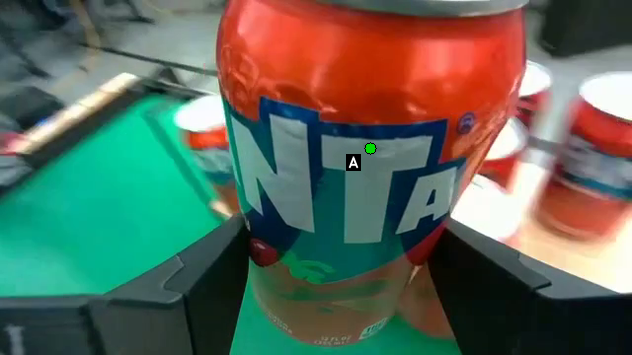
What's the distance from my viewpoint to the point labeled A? about 5.6 centimeters
